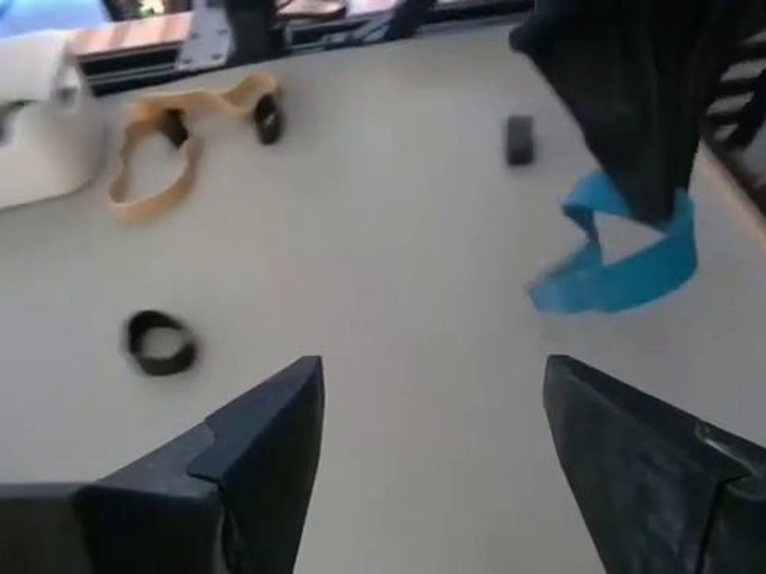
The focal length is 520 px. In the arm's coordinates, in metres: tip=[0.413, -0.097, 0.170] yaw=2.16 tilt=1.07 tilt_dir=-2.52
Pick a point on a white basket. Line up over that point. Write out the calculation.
White basket: pixel (42, 161)
Going straight down, the gripper lands: below the image
Error right in the image ≈ -0.291 m
Error up in the image ≈ 0.287 m
Image right, in the arm's axes = (cos(yaw), sin(yaw)) = (cos(2.16), sin(2.16)) = (-0.556, 0.831)
Image up, in the arm's axes = (-sin(yaw), cos(yaw)) = (-0.831, -0.556)
Move = error right · image right + error up · image up = -0.291 · (-0.556, 0.831) + 0.287 · (-0.831, -0.556) = (-0.077, -0.401) m
Target = tip + move = (0.413, -0.097) + (-0.077, -0.401) = (0.336, -0.498) m
Distance to move = √((-0.077)² + (-0.401)²) = 0.408 m
Lined up already (within 0.02 m)? 0.408 ≥ 0.02, so no
